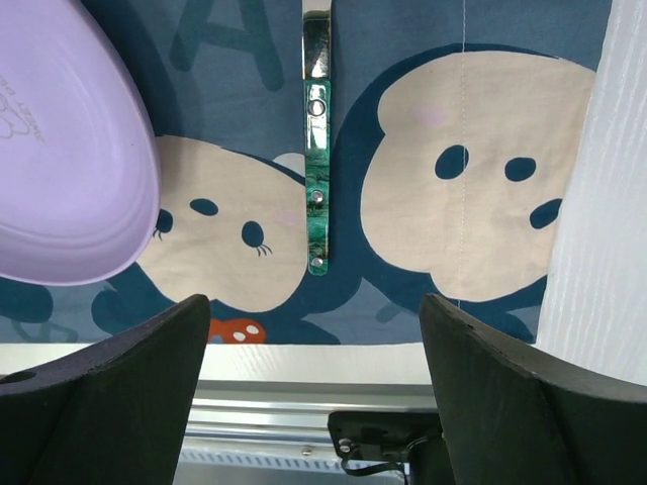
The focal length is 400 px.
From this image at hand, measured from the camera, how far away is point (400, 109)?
0.17m

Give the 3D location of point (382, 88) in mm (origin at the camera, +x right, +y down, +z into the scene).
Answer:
(26, -68, 171)

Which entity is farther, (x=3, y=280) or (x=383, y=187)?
(x=3, y=280)

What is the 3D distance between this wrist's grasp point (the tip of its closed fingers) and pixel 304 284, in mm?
104

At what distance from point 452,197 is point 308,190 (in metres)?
0.07

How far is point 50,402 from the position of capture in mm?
61

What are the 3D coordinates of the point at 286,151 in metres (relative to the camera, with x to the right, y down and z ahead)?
(-0.018, -0.047, 0.196)

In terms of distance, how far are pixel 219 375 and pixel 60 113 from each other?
0.23 metres

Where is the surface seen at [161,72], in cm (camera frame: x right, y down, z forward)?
(-7.4, -7.9, 17.9)

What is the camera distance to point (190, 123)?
0.19 m

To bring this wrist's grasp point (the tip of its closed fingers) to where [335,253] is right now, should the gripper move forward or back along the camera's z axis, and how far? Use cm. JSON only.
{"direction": "forward", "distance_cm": 8.4}

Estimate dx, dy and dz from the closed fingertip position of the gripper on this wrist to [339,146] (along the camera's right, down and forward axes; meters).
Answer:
(0.011, -0.068, 0.042)

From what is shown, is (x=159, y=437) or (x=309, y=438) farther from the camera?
(x=309, y=438)

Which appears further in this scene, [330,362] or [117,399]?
[330,362]

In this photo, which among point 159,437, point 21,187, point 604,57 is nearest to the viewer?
point 159,437

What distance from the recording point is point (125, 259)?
224mm

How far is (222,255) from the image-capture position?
0.806 ft

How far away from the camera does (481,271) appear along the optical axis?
22.5 centimetres

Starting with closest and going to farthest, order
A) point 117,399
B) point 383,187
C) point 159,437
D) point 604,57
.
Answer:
point 117,399 → point 159,437 → point 604,57 → point 383,187

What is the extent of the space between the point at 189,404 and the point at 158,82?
143 mm

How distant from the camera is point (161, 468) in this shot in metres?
0.10

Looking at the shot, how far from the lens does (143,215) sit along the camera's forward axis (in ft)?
0.70

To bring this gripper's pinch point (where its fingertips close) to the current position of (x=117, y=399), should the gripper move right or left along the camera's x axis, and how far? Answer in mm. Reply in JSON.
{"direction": "left", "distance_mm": 39}

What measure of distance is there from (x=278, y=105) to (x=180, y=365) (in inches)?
4.78

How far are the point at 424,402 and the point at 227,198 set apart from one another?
0.23 meters

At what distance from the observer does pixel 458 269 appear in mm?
227

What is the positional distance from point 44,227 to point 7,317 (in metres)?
0.13
